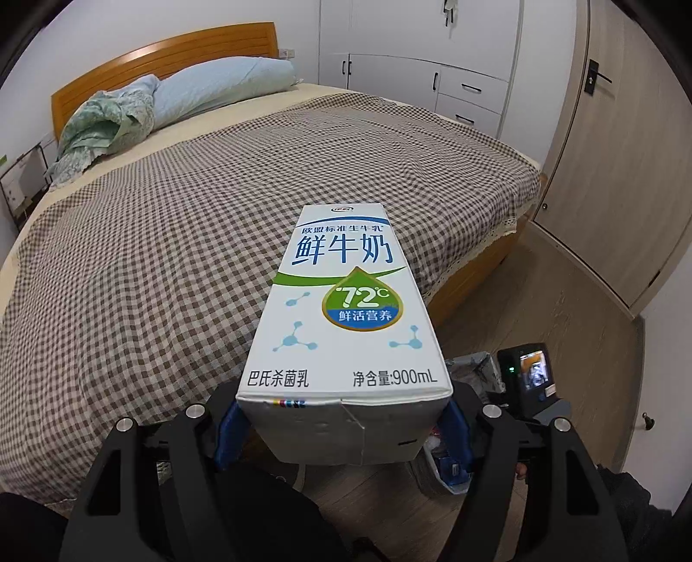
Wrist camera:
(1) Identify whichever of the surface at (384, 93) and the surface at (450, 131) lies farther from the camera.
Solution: The surface at (384, 93)
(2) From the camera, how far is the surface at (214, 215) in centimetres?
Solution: 32.1 centimeters
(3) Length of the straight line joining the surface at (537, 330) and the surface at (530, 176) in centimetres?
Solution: 53.5 centimeters
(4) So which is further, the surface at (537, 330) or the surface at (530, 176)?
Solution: The surface at (537, 330)
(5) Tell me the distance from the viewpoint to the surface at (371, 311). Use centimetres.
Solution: 11.4 centimeters
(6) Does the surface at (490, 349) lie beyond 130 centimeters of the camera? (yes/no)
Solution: No
